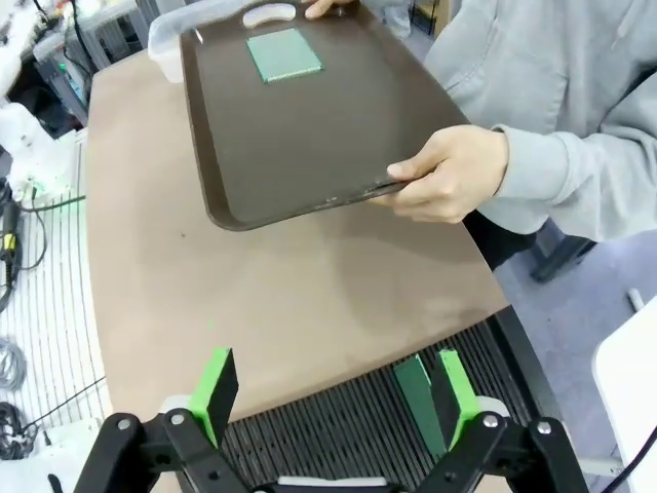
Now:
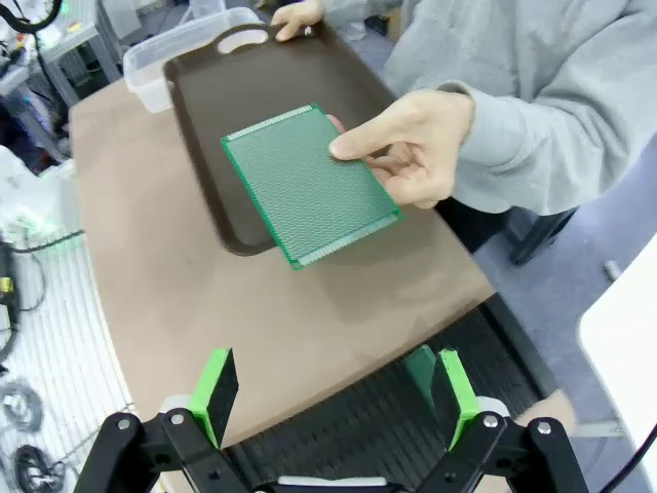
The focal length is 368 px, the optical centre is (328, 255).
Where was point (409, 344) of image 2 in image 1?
[403, 351]
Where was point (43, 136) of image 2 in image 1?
[75, 103]
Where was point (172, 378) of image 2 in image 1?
[147, 353]
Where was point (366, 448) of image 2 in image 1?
[339, 459]
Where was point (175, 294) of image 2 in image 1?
[162, 266]
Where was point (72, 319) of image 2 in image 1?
[66, 283]
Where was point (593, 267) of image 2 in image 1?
[617, 294]
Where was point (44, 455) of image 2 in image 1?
[20, 414]
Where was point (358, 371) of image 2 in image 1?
[343, 373]
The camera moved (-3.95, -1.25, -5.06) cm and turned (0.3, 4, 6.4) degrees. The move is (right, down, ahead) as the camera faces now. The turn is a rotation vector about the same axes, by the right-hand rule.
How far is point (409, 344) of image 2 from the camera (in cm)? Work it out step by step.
In image 1: (403, 351)
Lens distortion: small
Without the rotation = (403, 351) rotated by (-0.3, -4, -6.4) degrees = (387, 344)
Parallax in x = 387 - 409 = -22 px
Pixels from centre = 387 - 328 = 59 px
Depth = (focal length · move right - pixels from centre · move ahead) / parallax = (368 · (-3.95) - 59 · (-5.06)) / (-22) = (-1453.6 - (-298.54)) / (-22) = -1155.06 / (-22) = 52.5 cm
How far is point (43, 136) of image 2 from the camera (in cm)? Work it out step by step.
In image 1: (75, 103)
Lens distortion: too large to triangulate
Estimated depth ≈ 149.8 cm
